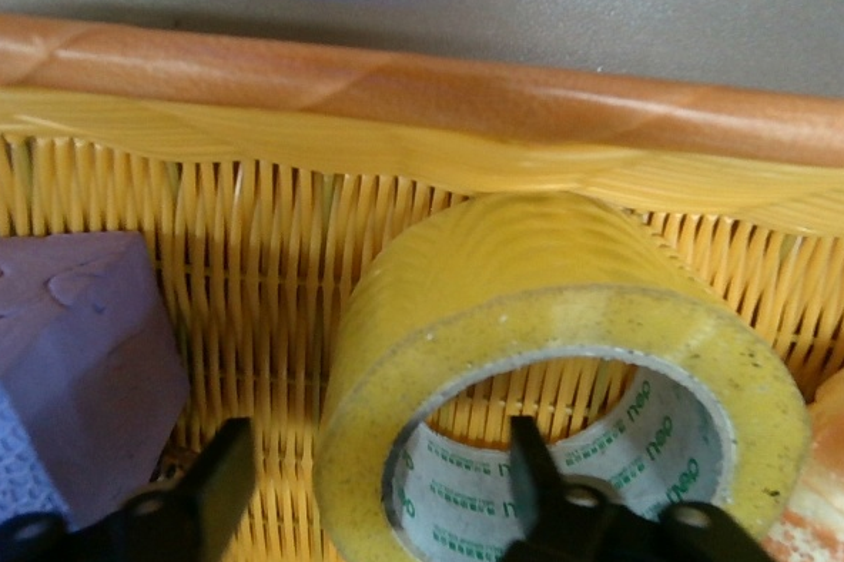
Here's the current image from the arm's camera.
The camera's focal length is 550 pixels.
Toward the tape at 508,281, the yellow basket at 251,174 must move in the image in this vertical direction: down.
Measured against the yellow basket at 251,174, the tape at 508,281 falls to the right in the image.
